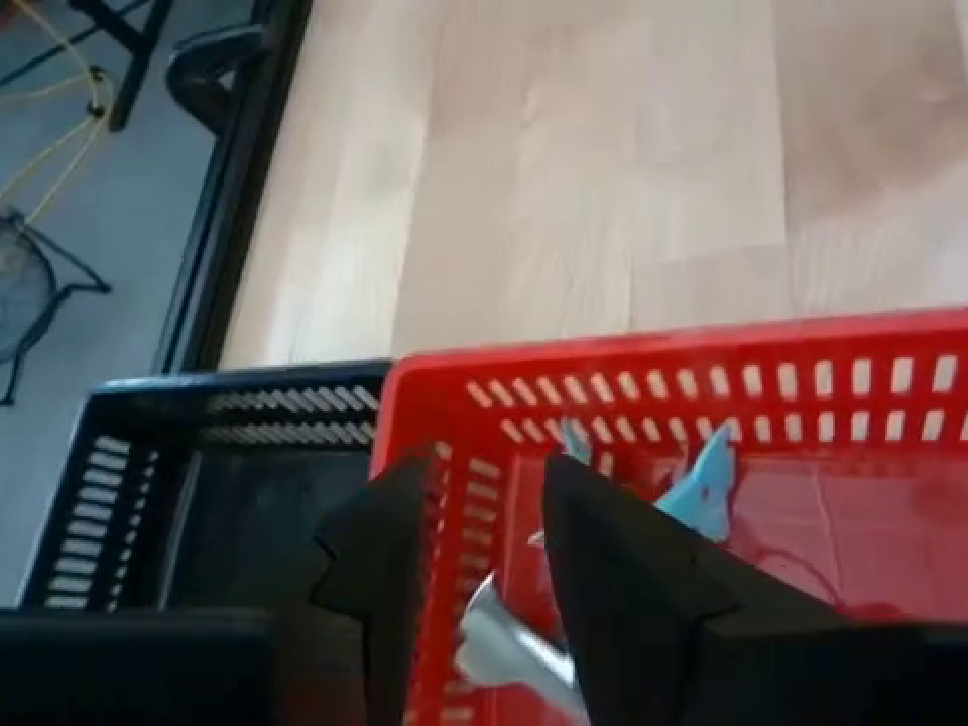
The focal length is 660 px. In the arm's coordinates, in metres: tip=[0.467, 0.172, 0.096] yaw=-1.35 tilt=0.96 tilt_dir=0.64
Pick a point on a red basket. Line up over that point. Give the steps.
Red basket: at (888, 410)
Going straight down, the gripper lands at: (631, 578)
Offset right in the image ≈ 0.067 m
Offset up in the image ≈ 0.026 m
Image right, in the arm's axes = (cos(yaw), sin(yaw)) = (cos(-1.35), sin(-1.35)) = (0.219, -0.976)
Image up, in the arm's axes = (-sin(yaw), cos(yaw)) = (0.976, 0.219)
Move = offset right * image right + offset up * image up = 0.067 * (0.219, -0.976) + 0.026 * (0.976, 0.219) = (0.040, -0.060) m
New position = tip + move = (0.467, 0.172) + (0.040, -0.060) = (0.507, 0.112) m
Distance to move = sqrt(0.040^2 + (-0.060)^2) = 0.072 m
Lined up before the move (within 0.02 m)? 0.072 >= 0.02, so no
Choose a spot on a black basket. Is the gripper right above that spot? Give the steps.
Black basket: at (216, 460)
Going straight down, the gripper lands at: (631, 578)
Offset right in the image ≈ -0.165 m
Offset up in the image ≈ 0.063 m
Image right, in the arm's axes = (cos(yaw), sin(yaw)) = (cos(-1.35), sin(-1.35)) = (0.219, -0.976)
Image up, in the arm's axes = (-sin(yaw), cos(yaw)) = (0.976, 0.219)
Move = offset right * image right + offset up * image up = -0.165 * (0.219, -0.976) + 0.063 * (0.976, 0.219) = (0.025, 0.175) m
New position = tip + move = (0.467, 0.172) + (0.025, 0.175) = (0.492, 0.347) m
Distance to move = sqrt(0.025^2 + 0.175^2) = 0.177 m
Lined up (within 0.02 m)? 0.177 >= 0.02, so no
